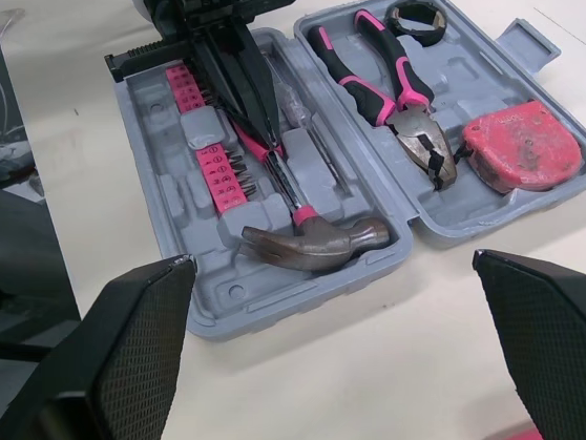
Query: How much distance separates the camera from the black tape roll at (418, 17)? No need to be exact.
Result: The camera is 31cm from the black tape roll at (418, 17).
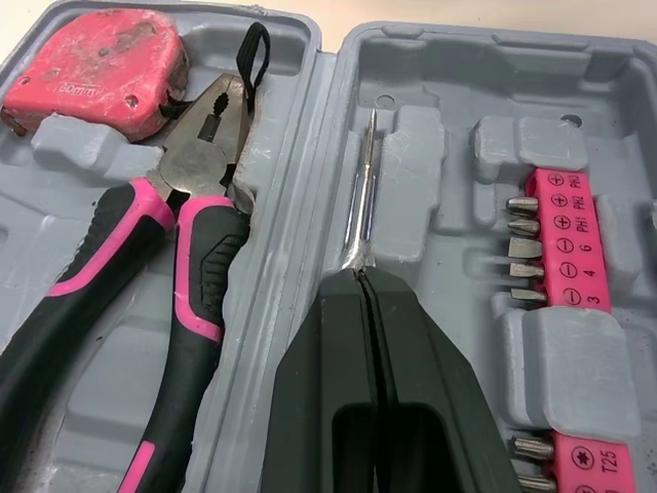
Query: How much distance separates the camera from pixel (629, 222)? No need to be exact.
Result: The camera is 12cm from pixel (629, 222).
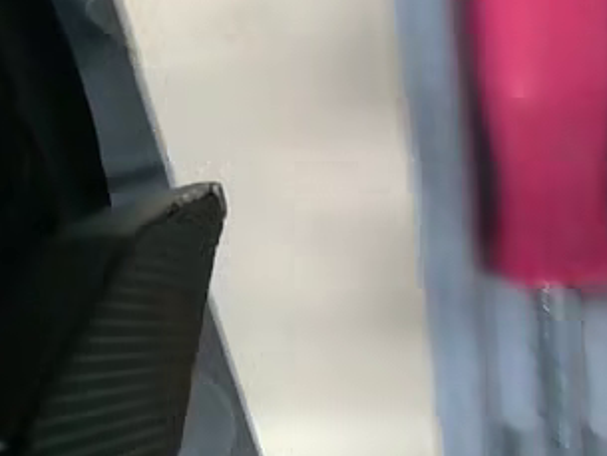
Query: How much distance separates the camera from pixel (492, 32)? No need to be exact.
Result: The camera is 11cm from pixel (492, 32).
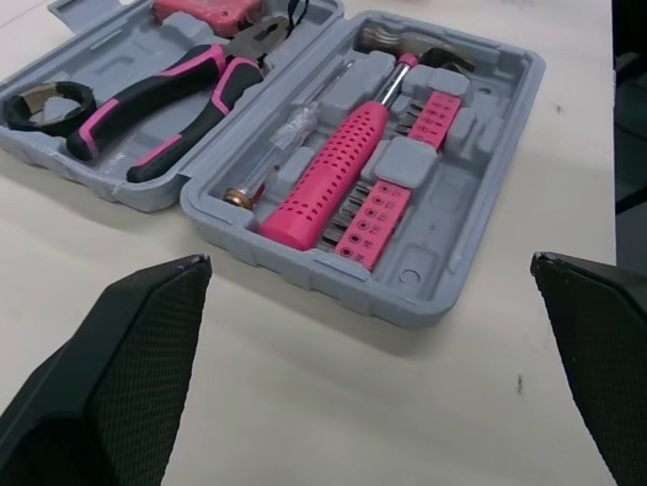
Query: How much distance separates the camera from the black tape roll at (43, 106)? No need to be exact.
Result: The camera is 25cm from the black tape roll at (43, 106).
